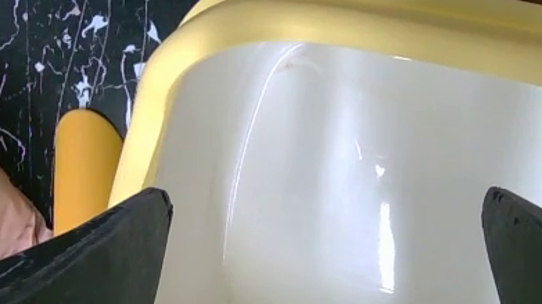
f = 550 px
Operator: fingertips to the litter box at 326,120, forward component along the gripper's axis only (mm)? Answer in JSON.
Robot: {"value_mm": 154}
